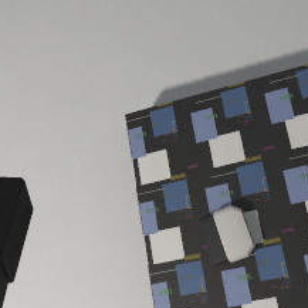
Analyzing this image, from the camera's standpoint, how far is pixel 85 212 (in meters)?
0.471

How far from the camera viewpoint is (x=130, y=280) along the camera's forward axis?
448 millimetres

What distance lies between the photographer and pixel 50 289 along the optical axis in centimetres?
47.3

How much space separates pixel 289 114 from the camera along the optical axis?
1.262 ft

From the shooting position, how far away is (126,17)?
1.594ft

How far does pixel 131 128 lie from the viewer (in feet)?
1.406

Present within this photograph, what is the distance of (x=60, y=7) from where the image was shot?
514mm

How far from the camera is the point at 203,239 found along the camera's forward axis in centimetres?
39.5

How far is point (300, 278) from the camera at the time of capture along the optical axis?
1.205 feet

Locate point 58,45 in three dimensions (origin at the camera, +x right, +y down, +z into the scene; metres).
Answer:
(-0.090, -0.102, 0.508)
